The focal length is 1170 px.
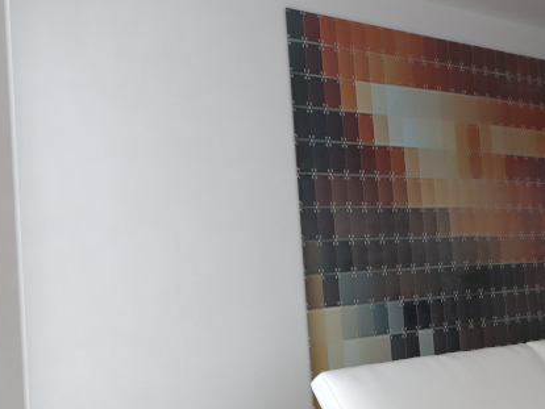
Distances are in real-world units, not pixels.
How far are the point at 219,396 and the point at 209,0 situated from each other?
1.56 m

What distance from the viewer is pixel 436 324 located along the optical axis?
18.0 ft

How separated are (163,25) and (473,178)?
2054mm

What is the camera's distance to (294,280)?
4.85 m

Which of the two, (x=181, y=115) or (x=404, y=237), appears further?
(x=404, y=237)

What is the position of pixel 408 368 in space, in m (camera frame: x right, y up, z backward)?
(0.49, -0.59, -4.19)

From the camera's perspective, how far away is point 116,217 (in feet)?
13.8

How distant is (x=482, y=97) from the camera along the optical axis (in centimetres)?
599

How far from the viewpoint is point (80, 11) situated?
4202 mm

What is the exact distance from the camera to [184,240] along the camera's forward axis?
14.6 ft

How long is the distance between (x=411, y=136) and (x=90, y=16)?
6.13 feet

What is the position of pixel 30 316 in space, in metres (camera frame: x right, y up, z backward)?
(-0.80, -0.37, -3.92)

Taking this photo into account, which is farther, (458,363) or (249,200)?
(249,200)

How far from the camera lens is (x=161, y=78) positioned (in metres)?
4.44

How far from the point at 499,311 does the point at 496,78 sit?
1.23 meters

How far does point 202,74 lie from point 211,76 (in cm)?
5

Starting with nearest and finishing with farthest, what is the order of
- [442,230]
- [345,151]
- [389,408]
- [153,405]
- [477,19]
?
[389,408]
[153,405]
[345,151]
[442,230]
[477,19]

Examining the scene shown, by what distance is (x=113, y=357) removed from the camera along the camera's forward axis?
414 cm

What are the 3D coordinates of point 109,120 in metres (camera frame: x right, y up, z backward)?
(-0.58, 0.30, -4.25)

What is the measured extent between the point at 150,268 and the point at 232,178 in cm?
56

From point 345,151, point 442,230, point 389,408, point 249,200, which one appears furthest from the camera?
point 442,230

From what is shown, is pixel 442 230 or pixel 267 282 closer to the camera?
pixel 267 282

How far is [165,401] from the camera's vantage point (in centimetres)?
429
